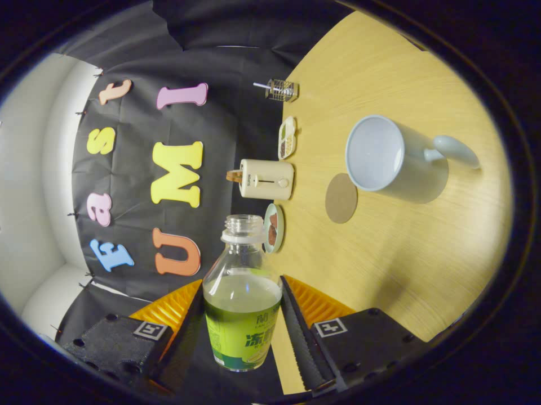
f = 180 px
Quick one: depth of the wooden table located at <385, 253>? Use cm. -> roughly 18.6 cm
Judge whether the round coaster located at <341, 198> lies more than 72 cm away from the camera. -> no
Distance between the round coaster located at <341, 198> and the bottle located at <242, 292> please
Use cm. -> roughly 26.6 cm
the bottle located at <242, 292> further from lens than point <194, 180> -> no
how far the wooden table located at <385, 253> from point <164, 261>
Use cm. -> roughly 100.6 cm
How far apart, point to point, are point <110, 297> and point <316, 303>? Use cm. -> roughly 133.3 cm
